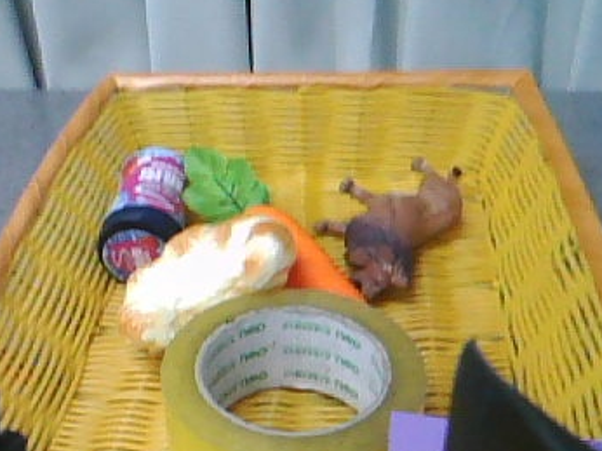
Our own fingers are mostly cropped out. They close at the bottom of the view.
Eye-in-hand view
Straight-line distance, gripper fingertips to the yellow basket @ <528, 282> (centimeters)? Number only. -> 35.7
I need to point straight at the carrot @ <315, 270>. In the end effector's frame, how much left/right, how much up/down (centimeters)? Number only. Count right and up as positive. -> (4.8, -11.5)
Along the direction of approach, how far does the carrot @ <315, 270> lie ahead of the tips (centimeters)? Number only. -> 30.4
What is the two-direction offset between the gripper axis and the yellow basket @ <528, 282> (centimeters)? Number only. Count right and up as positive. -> (15.5, -11.9)
